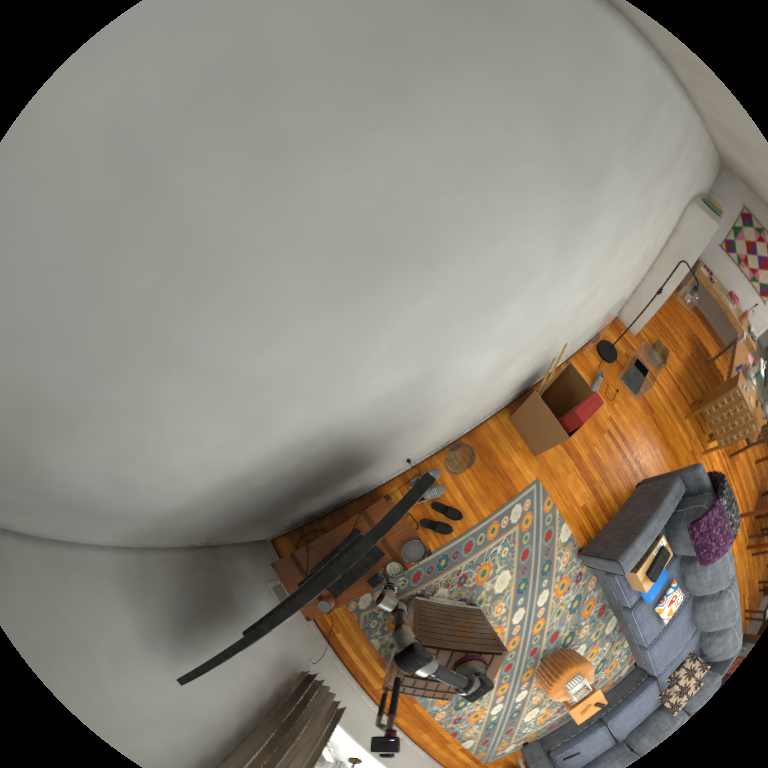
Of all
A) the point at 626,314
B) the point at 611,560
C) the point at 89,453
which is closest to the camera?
the point at 89,453

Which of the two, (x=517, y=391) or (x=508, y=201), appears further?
(x=517, y=391)

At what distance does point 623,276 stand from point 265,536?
318.3 centimetres

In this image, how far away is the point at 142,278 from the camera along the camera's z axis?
7.49 inches

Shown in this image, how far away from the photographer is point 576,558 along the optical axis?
5.047 ft

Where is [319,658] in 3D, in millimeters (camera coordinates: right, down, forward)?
(-480, 2043, 1258)

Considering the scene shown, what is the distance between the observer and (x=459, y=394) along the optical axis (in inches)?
44.26

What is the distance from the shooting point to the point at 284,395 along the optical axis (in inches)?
19.61

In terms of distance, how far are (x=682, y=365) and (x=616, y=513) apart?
2412mm

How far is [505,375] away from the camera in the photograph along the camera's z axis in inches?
52.11

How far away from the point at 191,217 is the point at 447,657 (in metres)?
1.675

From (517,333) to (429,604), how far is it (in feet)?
5.816

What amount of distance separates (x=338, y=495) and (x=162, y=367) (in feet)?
4.991

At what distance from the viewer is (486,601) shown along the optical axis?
1535 millimetres

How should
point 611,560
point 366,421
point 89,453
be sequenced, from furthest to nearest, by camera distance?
1. point 611,560
2. point 366,421
3. point 89,453

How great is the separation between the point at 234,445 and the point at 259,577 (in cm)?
163.7

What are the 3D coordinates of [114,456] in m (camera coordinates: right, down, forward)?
(-0.520, 0.140, 0.331)

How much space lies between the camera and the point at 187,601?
78.6 cm

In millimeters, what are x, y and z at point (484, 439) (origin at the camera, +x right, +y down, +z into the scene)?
(824, 455, 2110)

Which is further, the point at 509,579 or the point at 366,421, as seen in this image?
the point at 509,579

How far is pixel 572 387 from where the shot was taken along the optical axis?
1751 millimetres

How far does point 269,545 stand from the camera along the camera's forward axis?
1849 mm

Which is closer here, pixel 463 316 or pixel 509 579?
pixel 463 316
